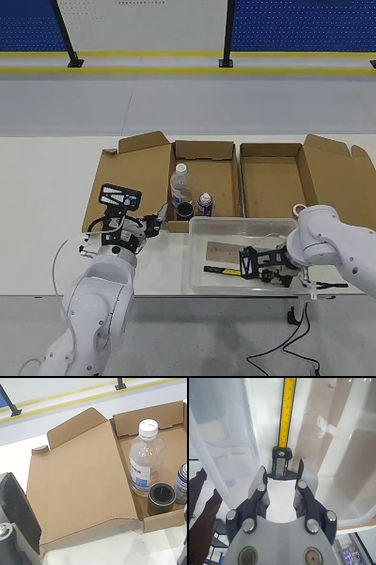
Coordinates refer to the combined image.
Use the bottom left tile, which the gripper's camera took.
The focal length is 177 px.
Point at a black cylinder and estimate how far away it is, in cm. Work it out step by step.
Pixel: (161, 497)
Edges: (160, 514), (162, 483)
Apparent span = sqrt((162 - 160)**2 + (514 - 483)**2) = 31 px
True span ~ 5.9 cm
Distance = focal length * true span / apparent span = 177 * 5.9 / 31 = 33.7 cm
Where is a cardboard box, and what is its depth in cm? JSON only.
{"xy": [164, 521], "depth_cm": 32.7}
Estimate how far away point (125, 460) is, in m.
0.483
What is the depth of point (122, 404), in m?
2.090
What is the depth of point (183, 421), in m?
0.516
